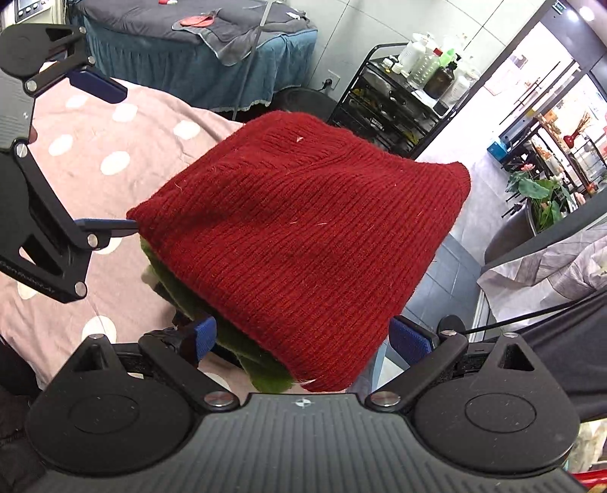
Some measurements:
pink polka-dot sheet pixel: <95, 151>
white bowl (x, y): No white bowl in view.
